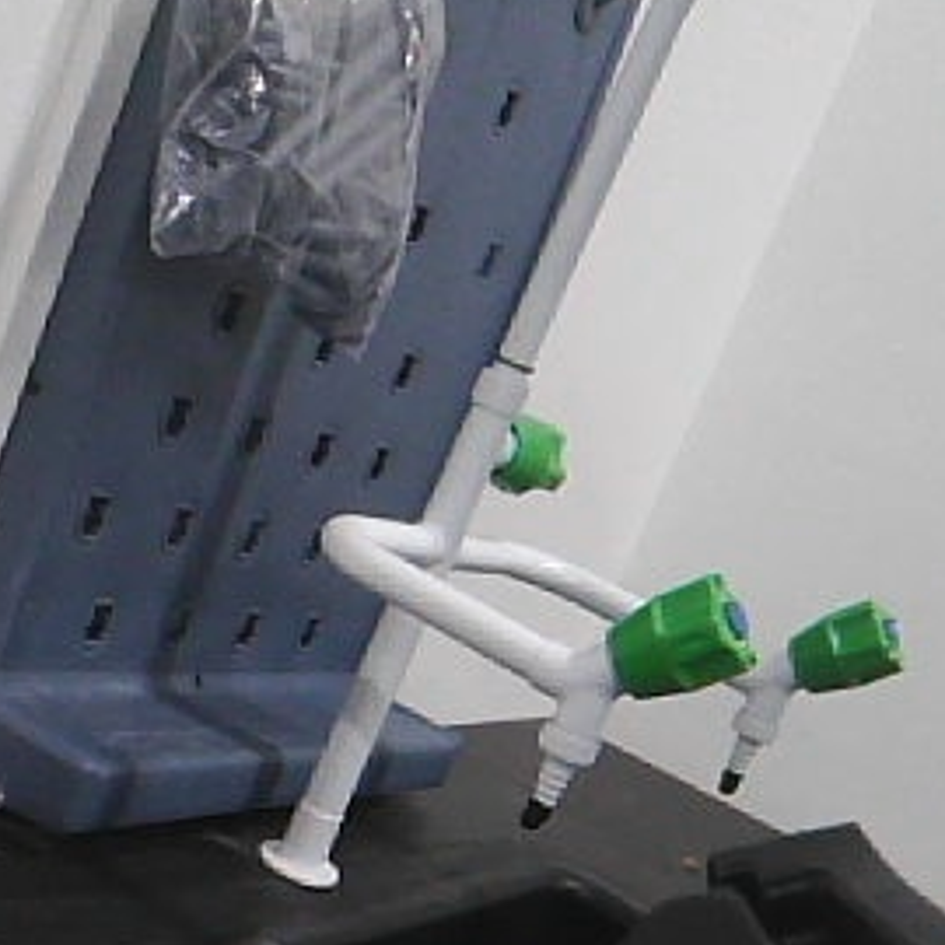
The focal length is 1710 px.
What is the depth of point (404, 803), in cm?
108.4
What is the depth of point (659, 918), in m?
0.183
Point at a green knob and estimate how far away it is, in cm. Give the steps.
Position in the image: (680, 638)
Opposite edges: (617, 668), (743, 615)
Span in pixels = sqrt((743 - 617)^2 + (668 - 615)^2) = 137 px
Real span: about 5.4 cm
Depth = focal length * real span / span in pixels = 1710 * 5.4 / 137 = 67.4 cm
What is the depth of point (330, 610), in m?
1.061
